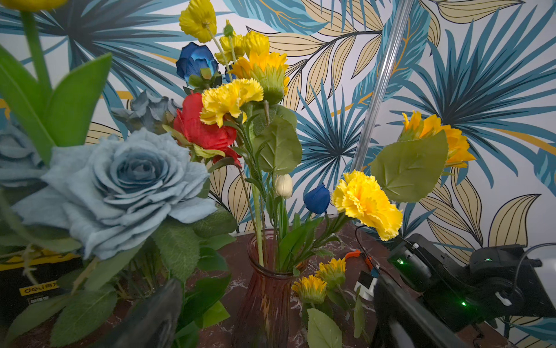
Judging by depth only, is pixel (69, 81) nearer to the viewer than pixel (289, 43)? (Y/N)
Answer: Y.
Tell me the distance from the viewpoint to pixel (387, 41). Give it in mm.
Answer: Maybe 745 millimetres.
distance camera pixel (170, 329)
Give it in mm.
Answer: 85 millimetres, roughly.
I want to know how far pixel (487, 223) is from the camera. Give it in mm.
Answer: Its depth is about 548 millimetres.
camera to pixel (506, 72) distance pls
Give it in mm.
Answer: Around 509 millimetres.
